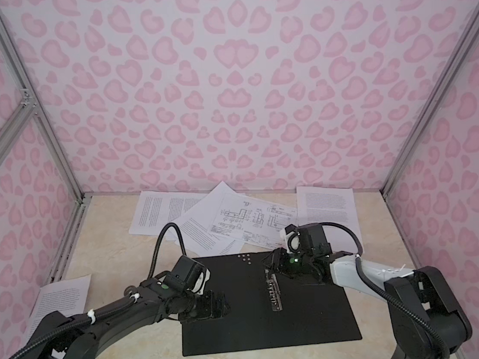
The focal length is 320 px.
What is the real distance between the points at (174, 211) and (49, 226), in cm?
42.6
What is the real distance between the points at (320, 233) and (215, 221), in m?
0.442
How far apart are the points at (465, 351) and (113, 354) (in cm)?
96.5
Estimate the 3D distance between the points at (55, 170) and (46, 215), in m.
0.164
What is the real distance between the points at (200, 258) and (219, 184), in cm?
32.9
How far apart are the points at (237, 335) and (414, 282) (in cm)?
48.6
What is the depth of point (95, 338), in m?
0.467
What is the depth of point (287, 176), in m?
1.223
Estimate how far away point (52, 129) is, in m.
1.040
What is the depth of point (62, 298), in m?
0.959
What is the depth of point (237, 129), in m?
1.062
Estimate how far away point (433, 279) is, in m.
0.517
